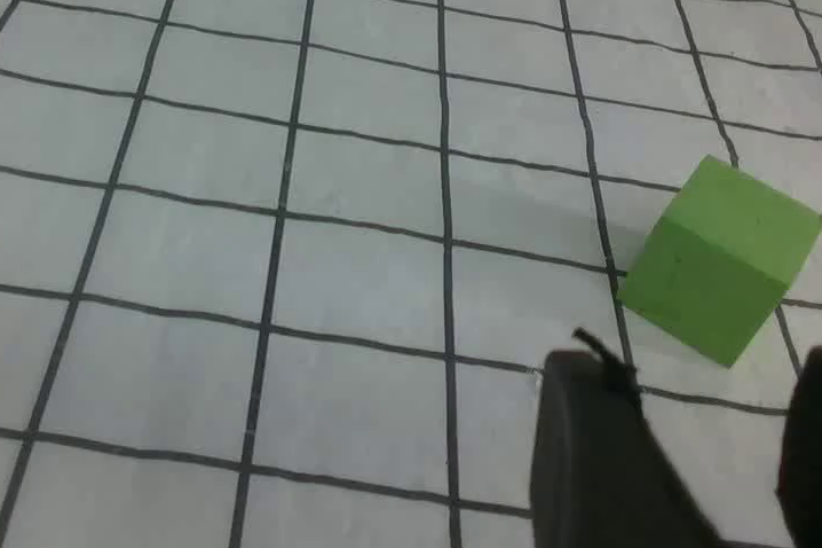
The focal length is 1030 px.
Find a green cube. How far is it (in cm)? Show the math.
Pixel: (721, 274)
Opposite edges: (672, 335), (766, 185)
Span in the image = sqrt((766 - 672)^2 + (335 - 185)^2) = 177 px
True span: about 4.7 cm
Distance = focal length * true span / span in the image = 1030 * 4.7 / 177 = 27.4 cm
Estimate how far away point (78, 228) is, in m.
0.27
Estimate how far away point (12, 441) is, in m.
0.22
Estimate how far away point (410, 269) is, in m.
0.28
